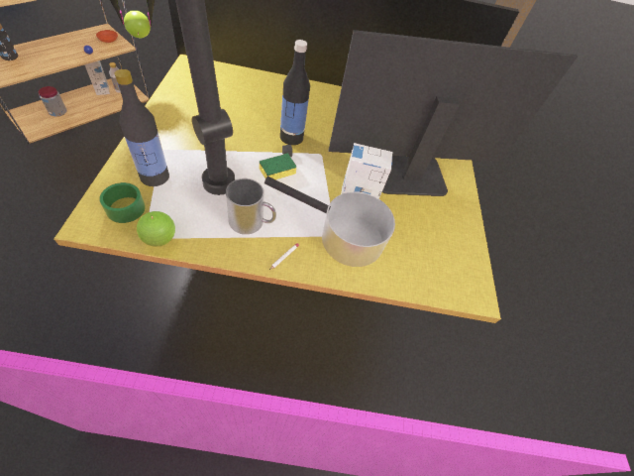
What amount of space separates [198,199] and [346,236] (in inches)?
15.95

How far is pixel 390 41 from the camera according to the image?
78.9 centimetres

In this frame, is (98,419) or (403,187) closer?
(98,419)

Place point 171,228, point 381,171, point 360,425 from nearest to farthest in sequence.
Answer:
point 360,425, point 171,228, point 381,171

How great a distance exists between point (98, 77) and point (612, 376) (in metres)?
2.852

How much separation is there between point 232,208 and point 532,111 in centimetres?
82.3

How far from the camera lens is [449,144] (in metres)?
1.042

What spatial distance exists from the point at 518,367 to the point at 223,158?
1391 millimetres

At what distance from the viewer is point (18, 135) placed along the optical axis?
1.820 meters

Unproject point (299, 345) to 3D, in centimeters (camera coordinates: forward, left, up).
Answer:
(140.3, 6.7, -41.3)

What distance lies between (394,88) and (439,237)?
1.349 feet

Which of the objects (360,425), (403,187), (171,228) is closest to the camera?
(360,425)

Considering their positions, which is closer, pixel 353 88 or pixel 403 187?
pixel 353 88

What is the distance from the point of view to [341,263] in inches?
36.17

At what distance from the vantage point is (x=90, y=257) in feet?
4.906

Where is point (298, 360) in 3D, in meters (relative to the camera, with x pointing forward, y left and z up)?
(1.370, 0.069, -0.459)

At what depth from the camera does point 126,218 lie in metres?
0.891

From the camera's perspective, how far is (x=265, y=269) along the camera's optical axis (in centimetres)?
88.1

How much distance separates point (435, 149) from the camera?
3.343ft

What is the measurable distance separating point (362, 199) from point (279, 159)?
0.916 feet

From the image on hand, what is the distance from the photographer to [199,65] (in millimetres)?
729

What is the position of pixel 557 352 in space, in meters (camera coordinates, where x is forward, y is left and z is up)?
(1.535, -1.011, -0.482)
